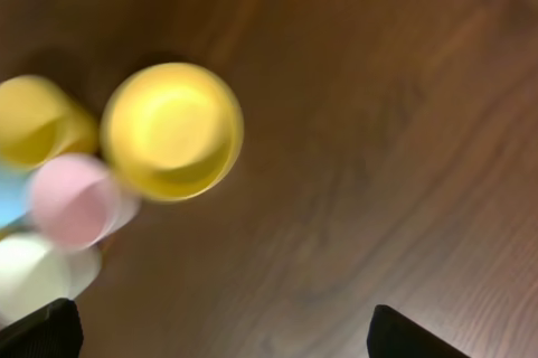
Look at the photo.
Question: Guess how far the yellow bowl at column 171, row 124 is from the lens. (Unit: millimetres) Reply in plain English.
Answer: The distance from the camera to the yellow bowl at column 171, row 124 is 360 mm.

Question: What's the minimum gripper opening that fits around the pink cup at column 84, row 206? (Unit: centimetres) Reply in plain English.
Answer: The physical width of the pink cup at column 84, row 206 comes out to 7.9 cm.

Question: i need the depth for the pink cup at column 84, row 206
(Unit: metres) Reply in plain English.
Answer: The pink cup at column 84, row 206 lies at roughly 0.297 m from the camera.

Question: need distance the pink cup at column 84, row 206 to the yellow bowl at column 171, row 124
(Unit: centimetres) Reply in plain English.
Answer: A string stretched from the pink cup at column 84, row 206 to the yellow bowl at column 171, row 124 would measure 12.0 cm.

